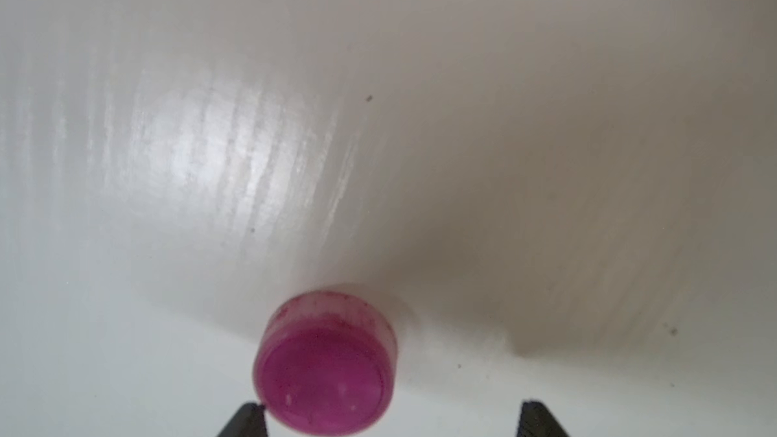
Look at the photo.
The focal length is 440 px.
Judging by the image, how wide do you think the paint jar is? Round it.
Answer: approximately 3 cm
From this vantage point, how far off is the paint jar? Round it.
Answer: approximately 10 cm
